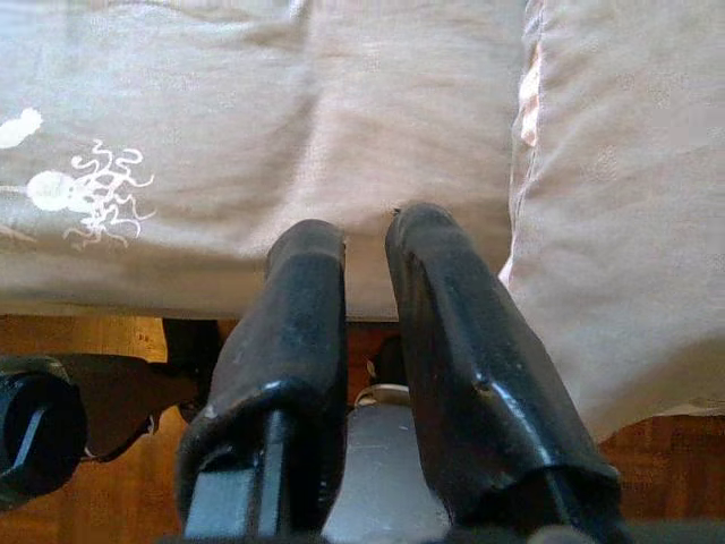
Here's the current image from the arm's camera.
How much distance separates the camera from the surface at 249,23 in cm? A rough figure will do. 24
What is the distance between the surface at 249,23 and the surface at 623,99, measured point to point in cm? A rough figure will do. 19
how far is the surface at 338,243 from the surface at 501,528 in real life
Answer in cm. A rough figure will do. 5
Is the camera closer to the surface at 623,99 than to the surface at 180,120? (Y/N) Y
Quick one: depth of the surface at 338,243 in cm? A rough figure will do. 9
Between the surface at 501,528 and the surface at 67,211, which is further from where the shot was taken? surface at 67,211
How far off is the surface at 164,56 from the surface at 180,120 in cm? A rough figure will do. 4
